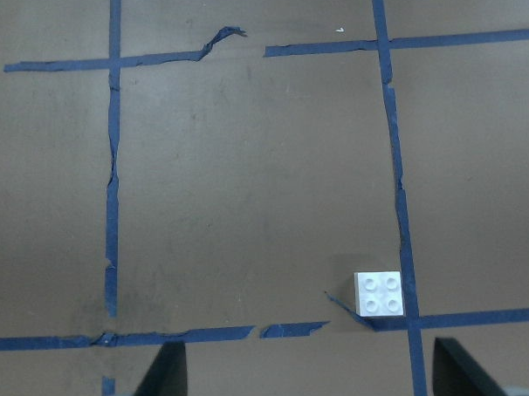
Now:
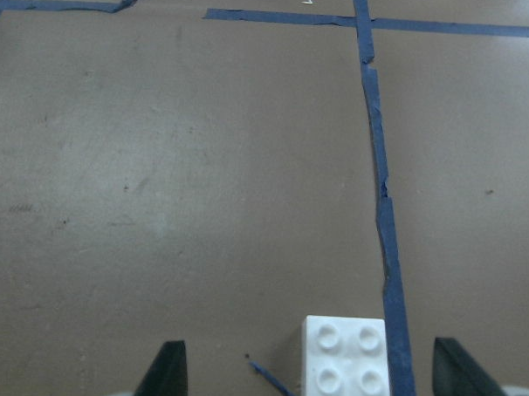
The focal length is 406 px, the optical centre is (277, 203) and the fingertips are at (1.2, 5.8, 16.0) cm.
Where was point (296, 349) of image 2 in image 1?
[351, 287]
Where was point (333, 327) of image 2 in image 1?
[372, 279]
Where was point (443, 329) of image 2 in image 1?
[435, 270]
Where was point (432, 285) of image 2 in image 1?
[430, 245]
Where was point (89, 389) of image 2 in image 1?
[246, 315]
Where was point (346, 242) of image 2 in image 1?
[377, 222]
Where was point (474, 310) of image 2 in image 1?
[455, 259]
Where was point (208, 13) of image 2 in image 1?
[266, 51]
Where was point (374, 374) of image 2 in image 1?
[394, 300]
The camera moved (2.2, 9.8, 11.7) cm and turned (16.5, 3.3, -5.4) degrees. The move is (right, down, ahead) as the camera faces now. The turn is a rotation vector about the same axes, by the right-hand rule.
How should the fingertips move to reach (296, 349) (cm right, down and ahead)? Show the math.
Same point in image 1: (351, 287)
Lens distortion: small
Without the rotation = (351, 287) rotated by (-16.5, -3.3, 5.4) degrees = (319, 426)
Shift in y = 426 - 349 = 77 px
Pixels from centre = 426 - 203 = 223 px
Depth = (focal length × move down - pixels from centre × move ahead) / shift = (406 × 9.8 - 223 × 11.7) / 77 = (3978.8 - 2609.1) / 77 = 1369.7 / 77 = 17.8 cm
Right of the camera = (x - centre x) × depth / focal length = (296 - 277) × 17.8 / 406 = 0.8 cm
Down from the camera = (y - centre y) × depth / focal length = (349 - 203) × 17.8 / 406 = 6.4 cm
From the fingertips = (right, down, depth) - fingertips = (0.8, 6.4, 17.8) - (1.2, 5.8, 16.0) = (-0.4, 0.6, 1.8) cm
Would the fingertips close on that exact spot? no
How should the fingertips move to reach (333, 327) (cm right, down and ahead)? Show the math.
Same point in image 1: (372, 279)
Lens distortion: small
Without the rotation = (372, 279) rotated by (-16.5, -3.3, 5.4) degrees = (342, 418)
Shift in y = 418 - 327 = 91 px
Pixels from centre = 418 - 203 = 215 px
Depth = (focal length × move down - pixels from centre × move ahead) / shift = (406 × 9.8 - 215 × 11.7) / 91 = (3978.8 - 2515.5) / 91 = 1463.3 / 91 = 16.1 cm
Right of the camera = (x - centre x) × depth / focal length = (333 - 277) × 16.1 / 406 = 2.2 cm
Down from the camera = (y - centre y) × depth / focal length = (327 - 203) × 16.1 / 406 = 4.9 cm
From the fingertips = (right, down, depth) - fingertips = (2.2, 4.9, 16.1) - (1.2, 5.8, 16.0) = (1.0, -0.9, 0.1) cm
Would the fingertips close on that exact spot? yes
